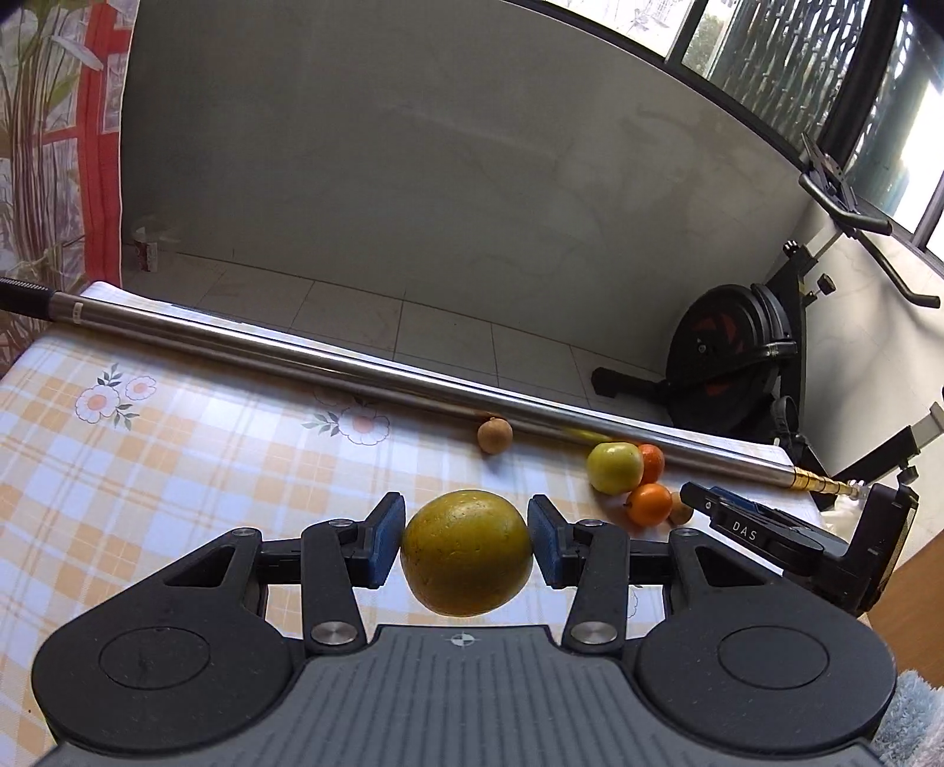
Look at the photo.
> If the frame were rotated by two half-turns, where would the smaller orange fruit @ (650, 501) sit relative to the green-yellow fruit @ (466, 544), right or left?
right
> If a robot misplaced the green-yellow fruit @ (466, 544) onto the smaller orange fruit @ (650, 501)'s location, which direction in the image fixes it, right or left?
left
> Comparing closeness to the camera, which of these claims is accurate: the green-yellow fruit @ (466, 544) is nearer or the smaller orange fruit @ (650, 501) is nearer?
the green-yellow fruit is nearer
